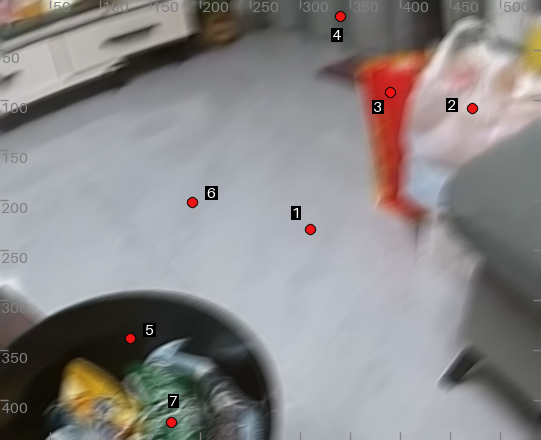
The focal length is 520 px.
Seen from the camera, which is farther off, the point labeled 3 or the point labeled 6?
Looks like the point labeled 6.
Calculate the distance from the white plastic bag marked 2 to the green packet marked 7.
Best guess: 27 in.
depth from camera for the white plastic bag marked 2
Roughly 31 in.
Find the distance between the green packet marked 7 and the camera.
Around 12 in.
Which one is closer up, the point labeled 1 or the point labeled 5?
It looks like the point labeled 5 is nearer.
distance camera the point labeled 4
Roughly 91 in from the viewpoint.
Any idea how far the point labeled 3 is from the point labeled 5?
Estimated: 33 in.
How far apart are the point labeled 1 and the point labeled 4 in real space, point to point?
Around 60 in.
